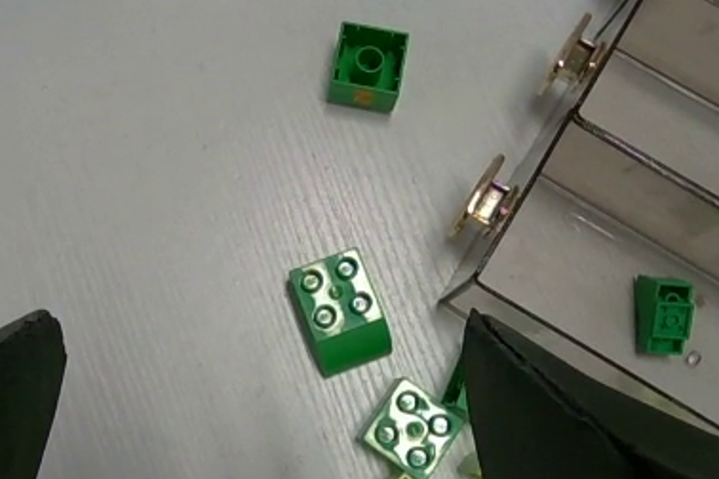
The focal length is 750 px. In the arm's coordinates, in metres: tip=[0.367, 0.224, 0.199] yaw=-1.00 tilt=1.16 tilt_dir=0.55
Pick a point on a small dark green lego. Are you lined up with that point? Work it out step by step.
Small dark green lego: pixel (662, 299)
Going straight down, the gripper lands at: (259, 401)
Offset right in the picture ≈ 0.174 m
Offset up in the picture ≈ 0.044 m
Picture right, in the arm's axes = (cos(yaw), sin(yaw)) = (cos(-1.00), sin(-1.00)) = (0.540, -0.841)
Picture up, in the arm's axes = (-sin(yaw), cos(yaw)) = (0.841, 0.540)
Move = offset right × picture right + offset up × picture up = 0.174 × (0.540, -0.841) + 0.044 × (0.841, 0.540) = (0.131, -0.123) m
Target = tip + move = (0.367, 0.224) + (0.131, -0.123) = (0.498, 0.101) m
Length of the move = √(0.131² + (-0.123)²) = 0.180 m
Lined up (within 0.02 m)? 0.180 ≥ 0.02, so no
